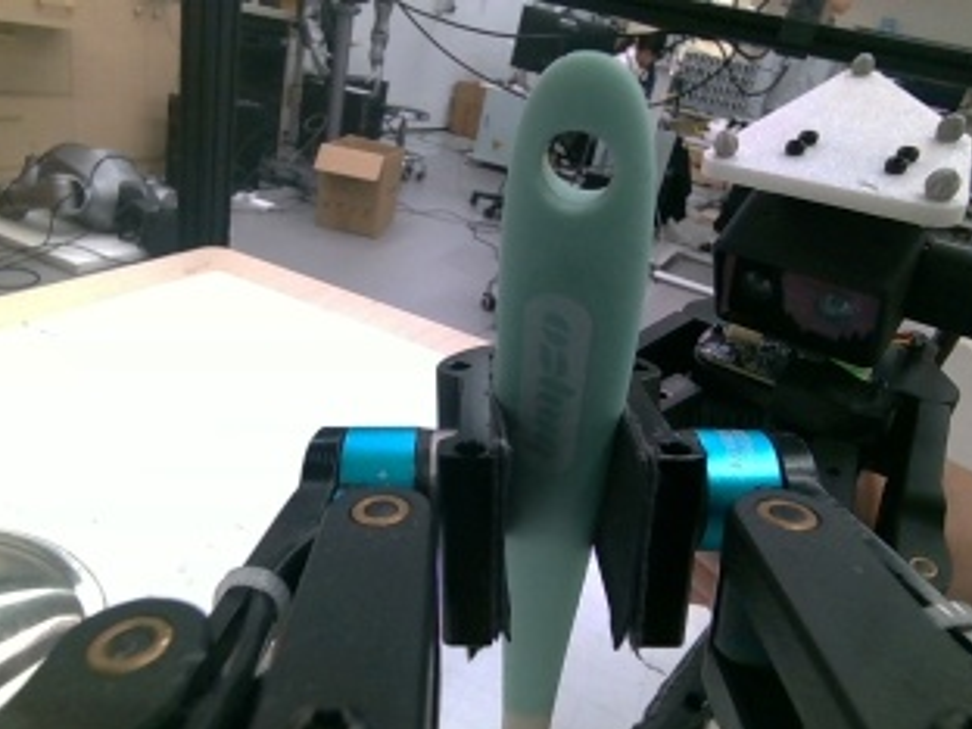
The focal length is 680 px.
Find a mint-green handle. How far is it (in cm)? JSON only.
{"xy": [574, 253], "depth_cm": 7.9}
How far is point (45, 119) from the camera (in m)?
2.48
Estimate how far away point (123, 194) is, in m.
2.25
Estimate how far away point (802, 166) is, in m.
0.15
